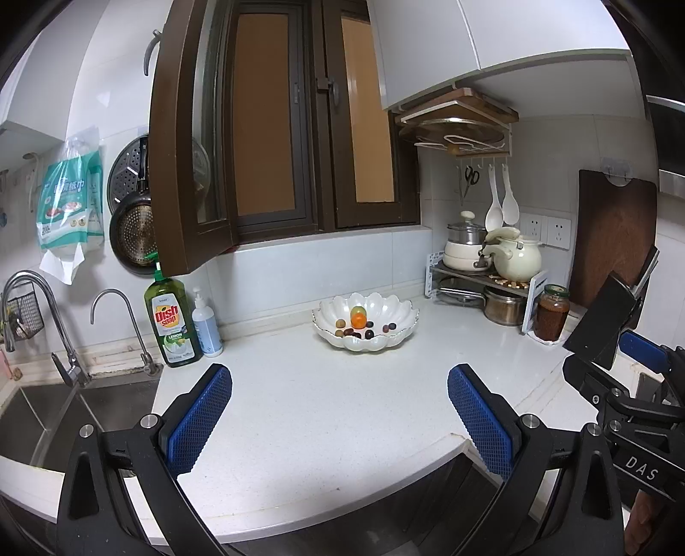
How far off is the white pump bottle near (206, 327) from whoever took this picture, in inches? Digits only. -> 23.3
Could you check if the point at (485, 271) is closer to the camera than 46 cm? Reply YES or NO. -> NO
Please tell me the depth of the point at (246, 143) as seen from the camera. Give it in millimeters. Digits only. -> 719
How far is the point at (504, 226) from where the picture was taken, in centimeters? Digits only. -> 68.6
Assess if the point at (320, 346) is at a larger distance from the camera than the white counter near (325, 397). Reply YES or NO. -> YES
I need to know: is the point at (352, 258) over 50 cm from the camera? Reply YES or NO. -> YES
